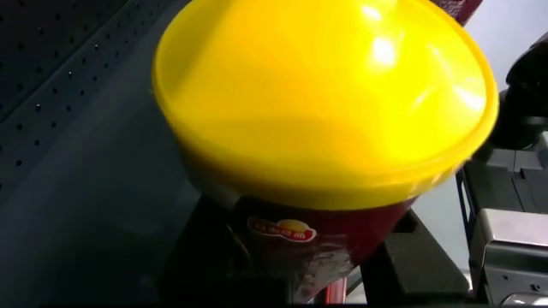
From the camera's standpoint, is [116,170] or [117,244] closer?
[117,244]

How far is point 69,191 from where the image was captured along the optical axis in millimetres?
266

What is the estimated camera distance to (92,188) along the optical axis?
0.883ft

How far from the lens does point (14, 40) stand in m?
0.255

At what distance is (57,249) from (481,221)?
1.702 ft

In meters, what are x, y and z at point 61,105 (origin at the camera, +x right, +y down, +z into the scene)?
(-0.229, -0.058, 0.304)

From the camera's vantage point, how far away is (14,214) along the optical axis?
0.822 ft

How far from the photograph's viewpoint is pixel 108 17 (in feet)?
1.169

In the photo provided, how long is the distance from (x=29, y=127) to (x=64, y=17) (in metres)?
0.124

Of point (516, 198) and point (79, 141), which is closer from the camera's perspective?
point (79, 141)

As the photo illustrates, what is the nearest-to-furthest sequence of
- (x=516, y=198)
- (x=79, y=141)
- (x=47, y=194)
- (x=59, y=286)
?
(x=59, y=286)
(x=47, y=194)
(x=79, y=141)
(x=516, y=198)

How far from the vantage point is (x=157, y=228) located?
0.836ft

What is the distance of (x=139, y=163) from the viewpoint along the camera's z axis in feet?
0.939

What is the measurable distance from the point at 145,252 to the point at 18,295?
92 millimetres

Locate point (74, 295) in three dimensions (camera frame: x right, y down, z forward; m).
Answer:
(-0.156, 0.107, 0.222)

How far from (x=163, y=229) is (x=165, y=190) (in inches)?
1.51

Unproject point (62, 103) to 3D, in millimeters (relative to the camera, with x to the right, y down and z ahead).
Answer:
(-229, -62, 306)

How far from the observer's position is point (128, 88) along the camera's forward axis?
34.9 centimetres

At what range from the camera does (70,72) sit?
31.4 centimetres

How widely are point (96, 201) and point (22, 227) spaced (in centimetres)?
5.9

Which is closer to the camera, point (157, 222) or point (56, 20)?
point (157, 222)

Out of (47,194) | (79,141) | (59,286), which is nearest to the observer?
(59,286)

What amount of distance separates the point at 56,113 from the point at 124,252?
17.5cm
